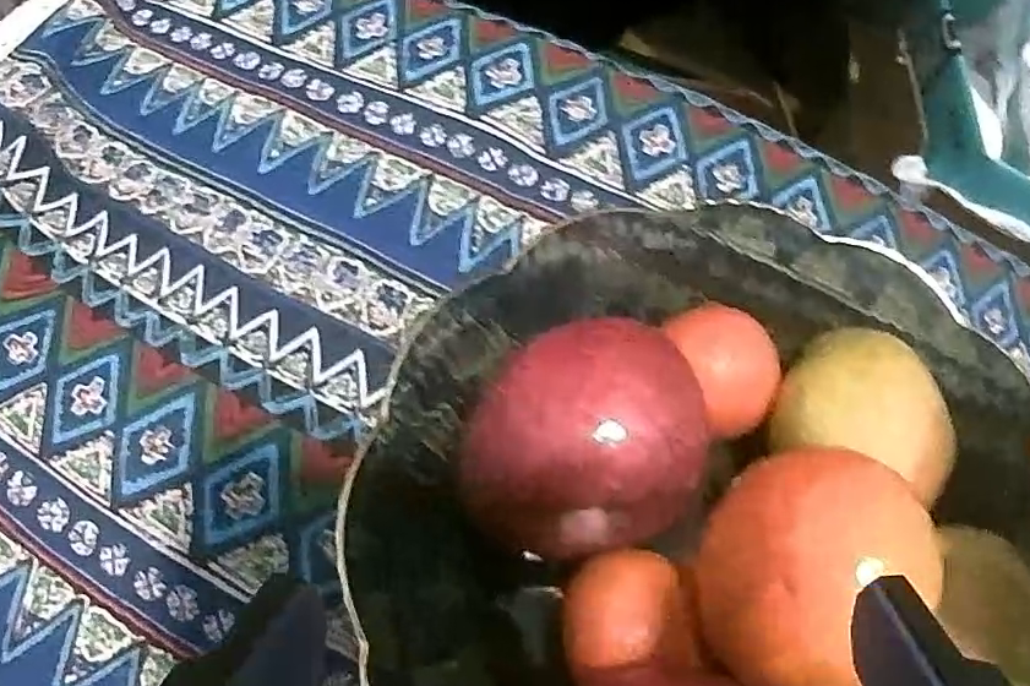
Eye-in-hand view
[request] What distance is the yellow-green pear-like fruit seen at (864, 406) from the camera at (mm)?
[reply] Around 214 mm.
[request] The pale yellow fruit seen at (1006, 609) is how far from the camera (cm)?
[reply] 18.4 cm or so.
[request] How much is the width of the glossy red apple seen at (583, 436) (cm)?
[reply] My estimate is 7.0 cm.
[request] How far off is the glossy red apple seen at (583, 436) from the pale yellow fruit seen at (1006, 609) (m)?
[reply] ~0.132 m
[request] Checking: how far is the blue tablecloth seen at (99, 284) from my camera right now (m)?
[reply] It's 0.237 m away.
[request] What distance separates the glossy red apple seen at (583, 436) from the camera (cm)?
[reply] Looks like 19.2 cm.
